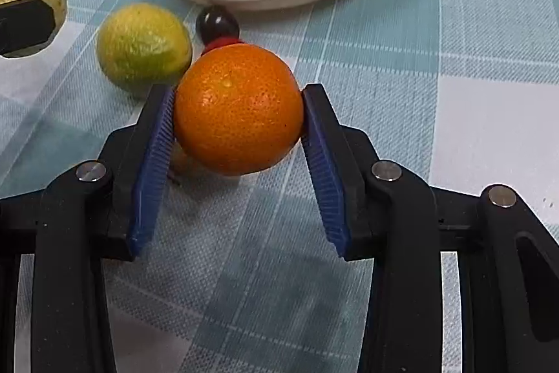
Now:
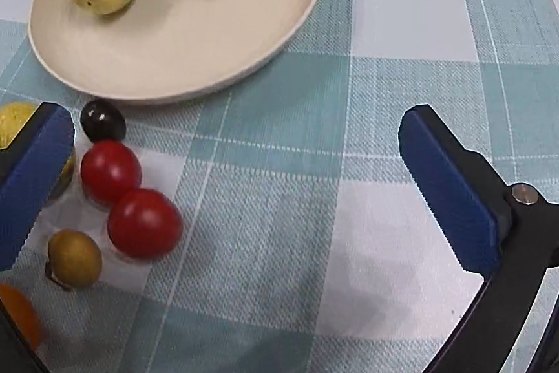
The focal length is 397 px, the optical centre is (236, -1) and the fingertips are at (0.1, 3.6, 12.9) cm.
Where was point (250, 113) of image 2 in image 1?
[353, 20]
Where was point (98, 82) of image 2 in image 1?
out of view
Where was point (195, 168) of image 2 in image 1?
[306, 65]
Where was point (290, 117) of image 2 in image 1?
[390, 24]
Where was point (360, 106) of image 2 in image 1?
[450, 17]
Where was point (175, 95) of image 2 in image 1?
out of view
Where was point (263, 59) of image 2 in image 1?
out of view
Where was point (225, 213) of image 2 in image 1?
[336, 104]
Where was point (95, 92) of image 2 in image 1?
out of view
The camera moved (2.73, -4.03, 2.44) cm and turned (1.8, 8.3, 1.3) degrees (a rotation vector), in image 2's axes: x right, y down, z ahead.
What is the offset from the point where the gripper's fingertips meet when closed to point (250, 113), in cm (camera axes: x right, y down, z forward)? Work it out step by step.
Match in image 1: (353, 20)
Lens distortion: small
With the camera's turn undone = (353, 20) rotated by (-1.8, -8.3, -1.3) degrees = (293, 30)
Parallax in y = 30 − 113 = -83 px
Pixels from centre = 30 − (-1) = 31 px
Depth = (focal length × move down − pixels from centre × move ahead) / parallax = (397 × (-4.03) − 31 × 2.44) / (-83) = (-1599.91 − 75.64) / (-83) = -1675.55 / (-83) = 20.2 cm
Right of the camera = (x − centre x) × depth / focal length = (250 − 236) × 20.2 / 397 = 0.7 cm
Down from the camera = (y − centre y) × depth / focal length = (113 − (-1)) × 20.2 / 397 = 5.8 cm
From the fingertips = (right, down, depth) − fingertips = (0.7, 5.8, 20.2) − (0.1, 3.6, 12.9) = (0.6, 2.2, 7.3) cm
Between the fingers? no
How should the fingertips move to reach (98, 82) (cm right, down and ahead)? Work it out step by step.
Match in image 1: out of view, so can't triangulate
Estimated depth ≈ 21.3 cm
Right of the camera ≈ -7.9 cm
Down from the camera ≈ 4.7 cm
From the fingertips = (right, down, depth) − fingertips = (-7.9, 4.7, 21.3) − (0.1, 3.6, 12.9) = (-8.0, 1.1, 8.4) cm
Between the fingers? no
